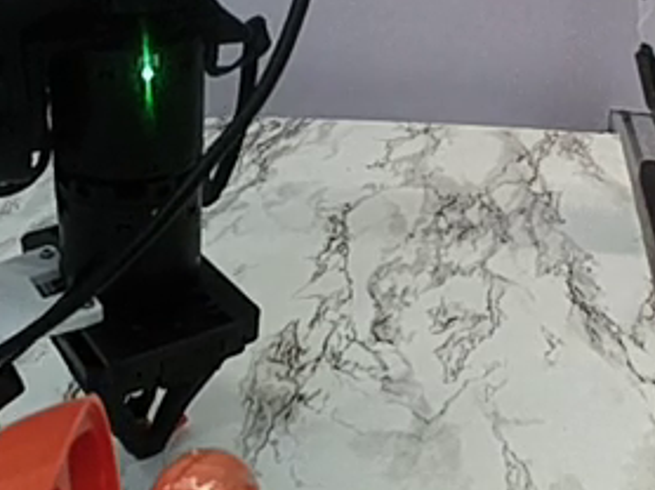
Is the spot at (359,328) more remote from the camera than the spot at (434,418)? yep
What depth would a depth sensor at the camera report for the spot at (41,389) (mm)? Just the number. 412
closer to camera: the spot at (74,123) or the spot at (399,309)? spot at (74,123)
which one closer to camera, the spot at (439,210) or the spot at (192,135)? spot at (192,135)
